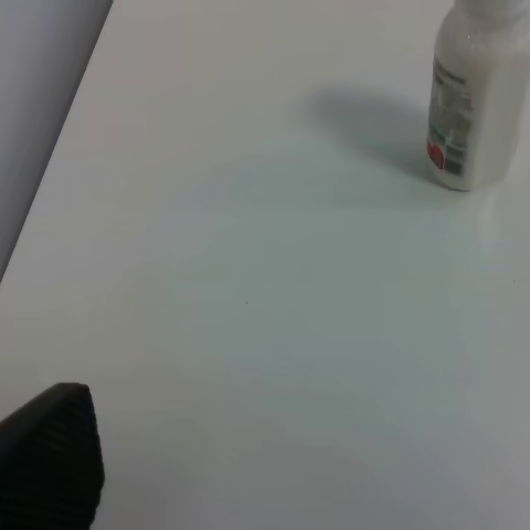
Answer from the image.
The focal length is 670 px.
Only counting the approach direction, the label at x=449, y=131 is forward of the fingertip plane by 12 inches.
